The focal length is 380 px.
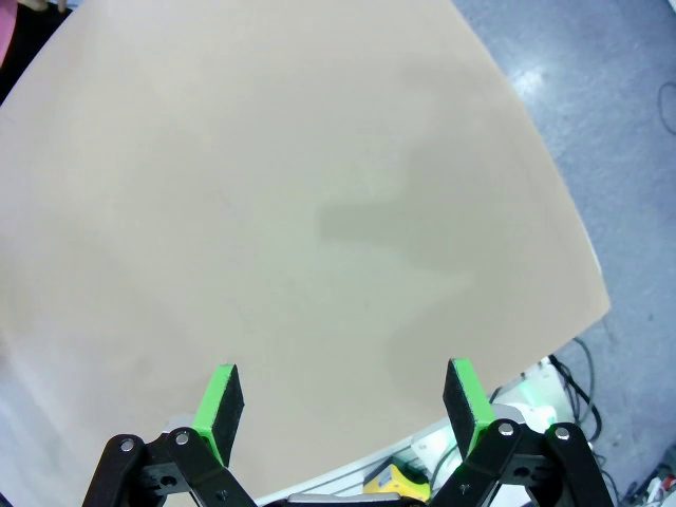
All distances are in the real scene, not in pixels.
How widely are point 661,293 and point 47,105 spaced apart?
75.81 inches

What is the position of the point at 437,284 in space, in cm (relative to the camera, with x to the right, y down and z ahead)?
(8.9, 2.0, 33.4)

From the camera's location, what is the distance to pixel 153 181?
1.062 feet

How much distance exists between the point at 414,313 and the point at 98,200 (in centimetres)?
32.9

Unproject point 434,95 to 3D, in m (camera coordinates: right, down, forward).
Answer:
(0.080, -0.139, 0.293)

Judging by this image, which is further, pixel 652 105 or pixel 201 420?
pixel 652 105

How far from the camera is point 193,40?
0.29 m

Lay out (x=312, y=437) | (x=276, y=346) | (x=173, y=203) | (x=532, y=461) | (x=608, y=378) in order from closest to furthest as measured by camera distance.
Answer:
1. (x=532, y=461)
2. (x=173, y=203)
3. (x=276, y=346)
4. (x=312, y=437)
5. (x=608, y=378)

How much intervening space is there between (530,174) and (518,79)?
103.4cm

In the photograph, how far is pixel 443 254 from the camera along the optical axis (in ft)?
1.07

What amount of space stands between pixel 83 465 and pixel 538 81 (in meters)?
1.55

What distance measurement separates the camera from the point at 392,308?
341mm

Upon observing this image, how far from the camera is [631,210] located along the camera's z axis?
113.5 cm

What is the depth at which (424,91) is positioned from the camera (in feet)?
0.96

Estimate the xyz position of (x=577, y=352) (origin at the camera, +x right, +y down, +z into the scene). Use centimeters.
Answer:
(90.6, 34.3, 123.1)

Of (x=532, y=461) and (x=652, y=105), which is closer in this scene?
(x=532, y=461)

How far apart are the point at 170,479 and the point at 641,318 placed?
1.75m

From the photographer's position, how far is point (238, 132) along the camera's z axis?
31.0cm

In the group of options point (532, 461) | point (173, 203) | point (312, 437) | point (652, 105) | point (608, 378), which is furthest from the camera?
point (608, 378)

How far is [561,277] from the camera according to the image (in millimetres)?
326

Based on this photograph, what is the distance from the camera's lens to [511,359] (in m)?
0.35

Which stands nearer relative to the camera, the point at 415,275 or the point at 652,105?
the point at 415,275

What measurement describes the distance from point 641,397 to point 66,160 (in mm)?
2124
